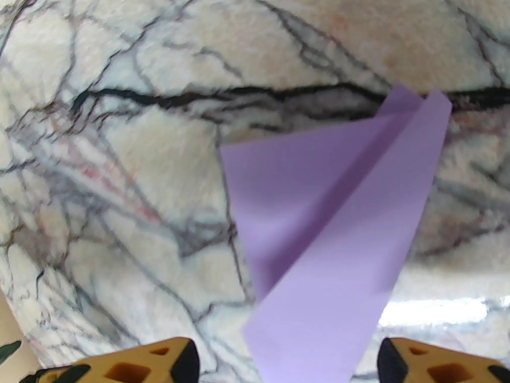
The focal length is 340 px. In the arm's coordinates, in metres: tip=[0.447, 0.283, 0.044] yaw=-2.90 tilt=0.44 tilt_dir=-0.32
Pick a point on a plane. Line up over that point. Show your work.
Plane: pixel (334, 229)
Where the gripper would land: (332, 274)
Gap right in the image ~ 0.000 m
Gap up in the image ~ 0.018 m
Image right, in the arm's axes = (cos(yaw), sin(yaw)) = (cos(-2.90), sin(-2.90)) = (-0.971, -0.239)
Image up, in the arm's axes = (-sin(yaw), cos(yaw)) = (0.239, -0.971)
Move = gap right * image right + gap up * image up = 0.000 * (-0.971, -0.239) + 0.018 * (0.239, -0.971) = (0.004, -0.017) m
Goal = tip + move = (0.447, 0.283) + (0.004, -0.017) = (0.451, 0.266) m
Length of the move = sqrt(0.004**2 + (-0.017)**2) = 0.017 m
Lined up before moving (within 0.02 m)? 0.017 < 0.02, so yes
